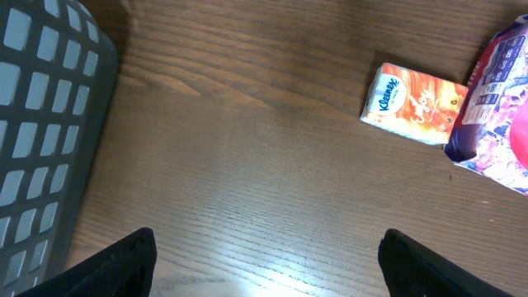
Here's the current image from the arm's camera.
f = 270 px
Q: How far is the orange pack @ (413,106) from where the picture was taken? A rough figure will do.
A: 23 centimetres
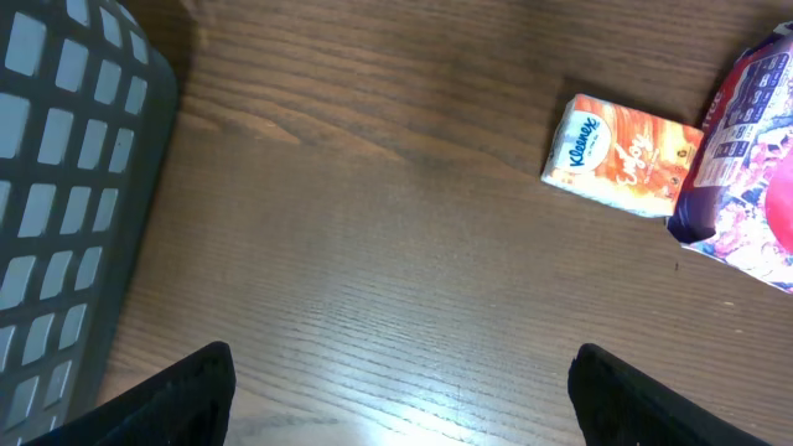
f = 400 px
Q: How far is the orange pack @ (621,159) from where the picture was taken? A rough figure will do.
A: 23 centimetres
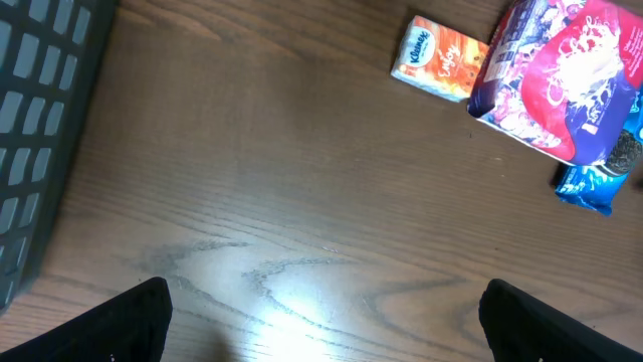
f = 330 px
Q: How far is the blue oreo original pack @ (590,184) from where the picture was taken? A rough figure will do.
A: 31 centimetres
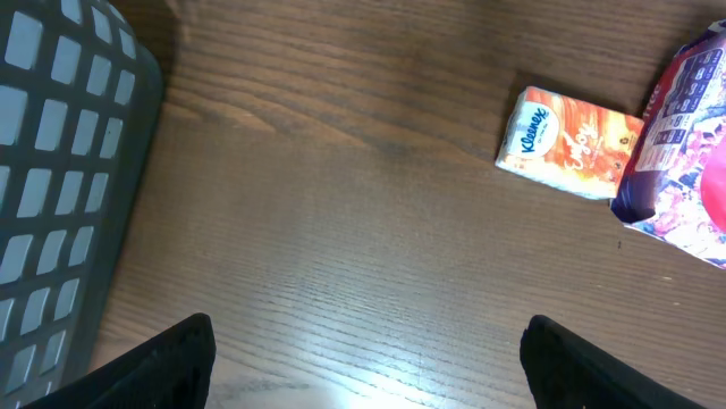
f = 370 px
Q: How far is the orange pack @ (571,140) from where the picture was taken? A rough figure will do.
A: 23 centimetres
